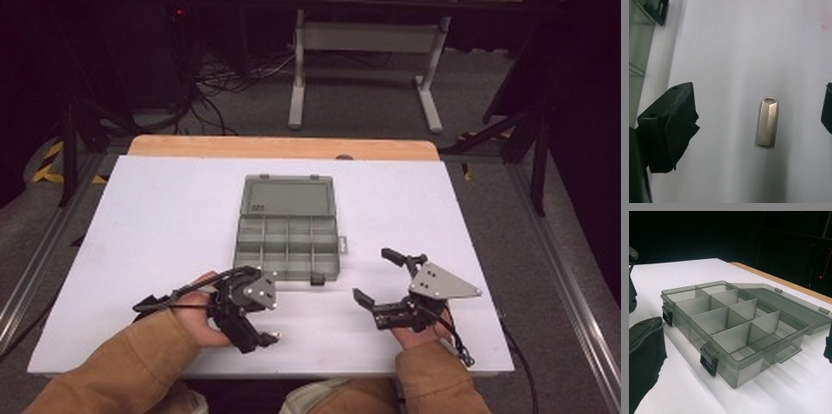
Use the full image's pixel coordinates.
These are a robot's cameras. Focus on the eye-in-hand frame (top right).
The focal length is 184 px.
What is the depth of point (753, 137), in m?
0.14
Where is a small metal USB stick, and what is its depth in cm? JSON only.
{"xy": [767, 122], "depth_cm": 14.4}
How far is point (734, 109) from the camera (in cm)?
14.9
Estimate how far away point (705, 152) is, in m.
0.14
